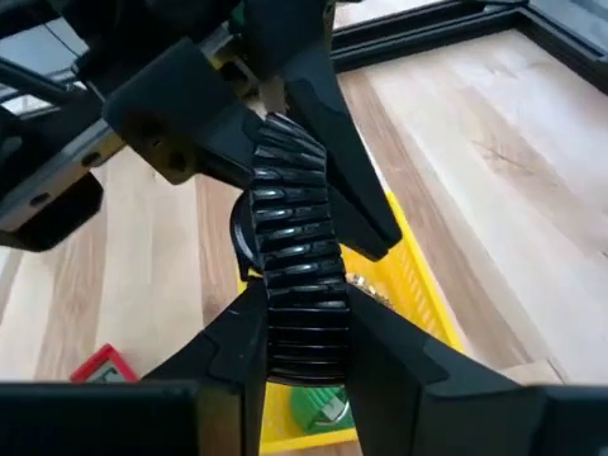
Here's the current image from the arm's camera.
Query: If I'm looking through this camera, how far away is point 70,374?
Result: 28.8 centimetres.
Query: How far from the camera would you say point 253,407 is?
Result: Point 253,407 sits about 7.2 centimetres away.
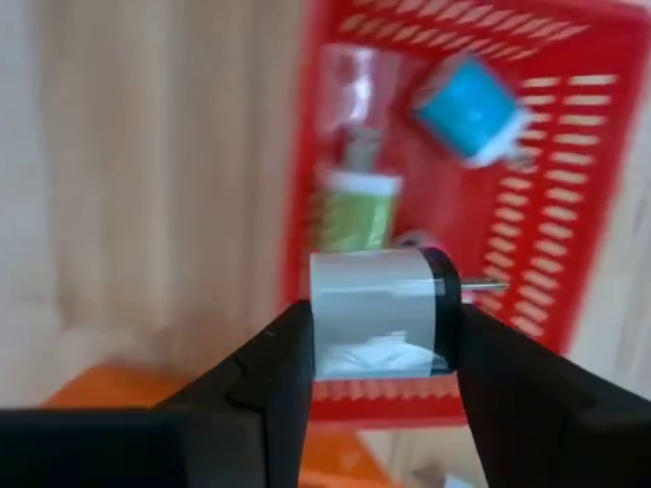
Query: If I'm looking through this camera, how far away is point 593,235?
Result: 15.4 centimetres.
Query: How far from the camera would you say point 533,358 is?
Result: Point 533,358 sits about 7.3 centimetres away.
